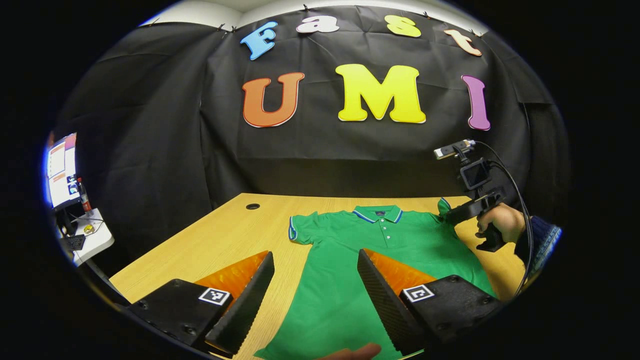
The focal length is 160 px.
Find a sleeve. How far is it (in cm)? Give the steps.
Location: (305, 225)
Opposite edges: (288, 228), (322, 228)
Apparent size = 322 - 288 = 34 px
True size ≈ 9.0 cm
Distance = focal length × true size / apparent size = 160 × 9.0 / 34 = 42.4 cm
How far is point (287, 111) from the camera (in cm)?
58.1
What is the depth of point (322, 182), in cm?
64.0
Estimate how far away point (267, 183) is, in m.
0.68
